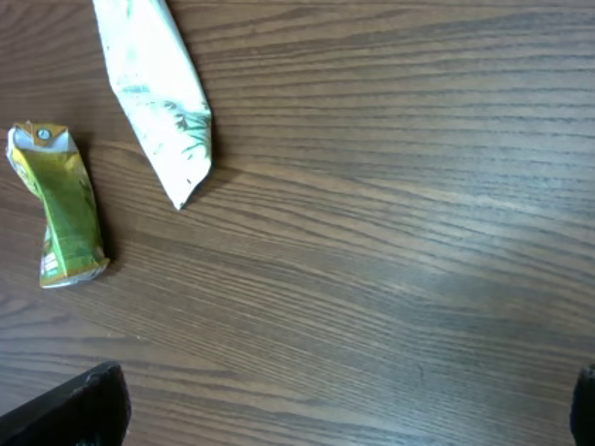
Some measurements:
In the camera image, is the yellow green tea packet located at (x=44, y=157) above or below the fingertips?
above
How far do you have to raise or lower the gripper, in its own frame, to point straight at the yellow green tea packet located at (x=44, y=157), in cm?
3.7 down
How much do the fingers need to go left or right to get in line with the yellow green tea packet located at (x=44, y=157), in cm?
24.9 left
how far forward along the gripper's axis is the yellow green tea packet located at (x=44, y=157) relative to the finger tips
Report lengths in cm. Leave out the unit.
28.5
